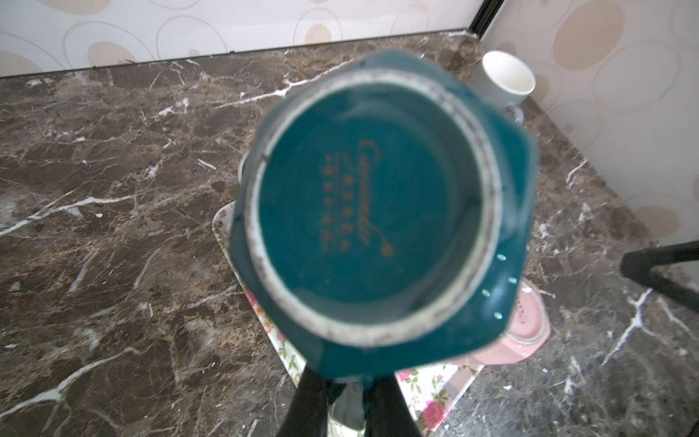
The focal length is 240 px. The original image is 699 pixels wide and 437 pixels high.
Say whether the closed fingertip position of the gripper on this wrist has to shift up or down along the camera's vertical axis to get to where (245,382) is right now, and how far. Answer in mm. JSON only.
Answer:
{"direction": "down", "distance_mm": 95}

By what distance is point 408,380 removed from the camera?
0.832 feet

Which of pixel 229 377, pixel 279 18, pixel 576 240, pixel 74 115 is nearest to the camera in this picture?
pixel 229 377

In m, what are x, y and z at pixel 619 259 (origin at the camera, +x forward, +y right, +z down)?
(0.378, 0.423, 0.060)

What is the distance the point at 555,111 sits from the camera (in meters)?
0.55

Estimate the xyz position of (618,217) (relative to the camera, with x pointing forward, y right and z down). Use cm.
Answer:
(41.5, 46.2, 0.0)

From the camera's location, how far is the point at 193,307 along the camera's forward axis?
247 millimetres

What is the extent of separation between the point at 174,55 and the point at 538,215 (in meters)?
0.63

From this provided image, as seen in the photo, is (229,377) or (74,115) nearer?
(229,377)

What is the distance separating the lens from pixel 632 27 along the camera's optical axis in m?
0.42

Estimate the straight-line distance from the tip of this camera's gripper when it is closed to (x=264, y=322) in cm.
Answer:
18.2

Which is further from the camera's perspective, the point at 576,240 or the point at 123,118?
the point at 576,240

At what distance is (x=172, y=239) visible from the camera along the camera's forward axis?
0.27 metres

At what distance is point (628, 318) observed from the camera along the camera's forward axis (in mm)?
339

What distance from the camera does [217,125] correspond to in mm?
340

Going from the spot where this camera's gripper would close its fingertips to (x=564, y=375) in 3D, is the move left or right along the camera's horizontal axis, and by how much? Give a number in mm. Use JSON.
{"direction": "right", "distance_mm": 259}

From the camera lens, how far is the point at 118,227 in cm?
26.4

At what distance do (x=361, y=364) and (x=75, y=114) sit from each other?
453mm

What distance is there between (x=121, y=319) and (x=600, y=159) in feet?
2.65

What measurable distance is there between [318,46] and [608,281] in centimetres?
59.1

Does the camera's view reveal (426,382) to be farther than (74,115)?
No

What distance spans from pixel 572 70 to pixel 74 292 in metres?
0.85

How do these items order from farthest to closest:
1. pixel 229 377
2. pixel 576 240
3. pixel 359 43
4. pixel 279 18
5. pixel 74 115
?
pixel 359 43
pixel 279 18
pixel 576 240
pixel 74 115
pixel 229 377

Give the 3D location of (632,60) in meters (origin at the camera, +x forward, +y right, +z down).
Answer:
(0.426, 0.500, -0.258)

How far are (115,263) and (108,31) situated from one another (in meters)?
0.32

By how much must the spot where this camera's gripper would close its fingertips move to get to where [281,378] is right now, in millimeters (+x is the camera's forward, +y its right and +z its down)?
(141, -63, 94)

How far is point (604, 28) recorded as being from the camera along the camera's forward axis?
1.457 feet
